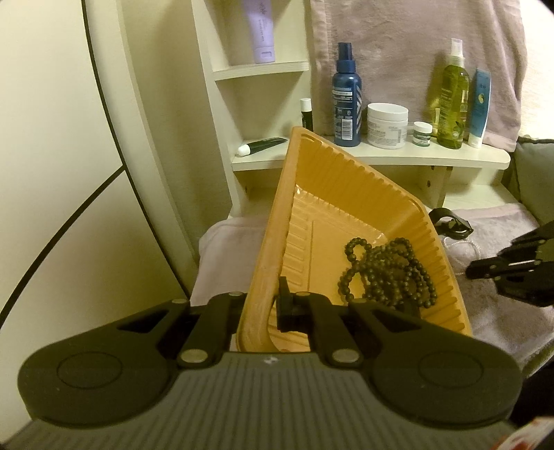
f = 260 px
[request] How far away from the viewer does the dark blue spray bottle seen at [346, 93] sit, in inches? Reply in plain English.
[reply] In this image, the depth of the dark blue spray bottle seen at [346, 93] is roughly 11.8 in.
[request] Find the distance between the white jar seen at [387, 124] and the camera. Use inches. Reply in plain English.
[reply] Measured from the camera, the white jar seen at [387, 124] is 12.2 in away.
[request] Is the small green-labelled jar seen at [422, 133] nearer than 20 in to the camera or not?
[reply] Yep.
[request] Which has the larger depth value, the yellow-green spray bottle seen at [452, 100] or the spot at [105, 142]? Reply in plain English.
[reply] Comparing the spot at [105, 142] and the yellow-green spray bottle seen at [452, 100], the more distant object is the spot at [105, 142].
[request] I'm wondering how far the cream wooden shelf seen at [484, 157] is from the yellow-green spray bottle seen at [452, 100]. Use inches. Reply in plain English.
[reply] The actual distance between the yellow-green spray bottle seen at [452, 100] and the cream wooden shelf seen at [484, 157] is close to 4.3 in.
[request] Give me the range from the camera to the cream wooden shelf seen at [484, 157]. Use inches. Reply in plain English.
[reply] Relative to the camera, the cream wooden shelf seen at [484, 157] sits at a depth of 11.8 in.
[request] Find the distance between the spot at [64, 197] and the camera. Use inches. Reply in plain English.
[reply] Measured from the camera, the spot at [64, 197] is 10.8 in away.
